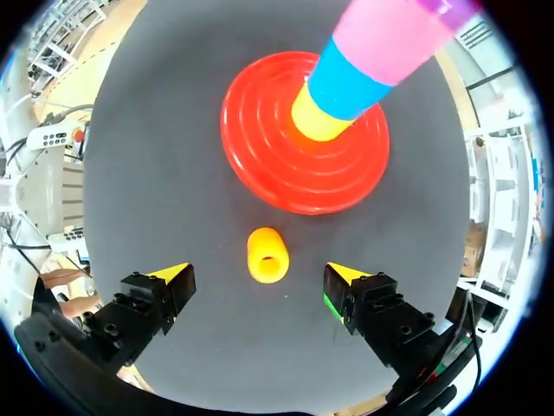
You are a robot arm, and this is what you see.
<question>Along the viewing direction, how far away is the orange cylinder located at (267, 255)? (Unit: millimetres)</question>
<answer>116</answer>
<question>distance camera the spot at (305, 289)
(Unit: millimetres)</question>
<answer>176</answer>
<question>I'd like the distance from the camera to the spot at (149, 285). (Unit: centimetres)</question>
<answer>5.9</answer>
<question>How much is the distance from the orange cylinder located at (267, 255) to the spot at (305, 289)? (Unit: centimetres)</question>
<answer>9.2</answer>
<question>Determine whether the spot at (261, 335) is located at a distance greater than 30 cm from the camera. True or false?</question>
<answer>false</answer>
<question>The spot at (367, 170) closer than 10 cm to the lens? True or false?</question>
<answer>false</answer>
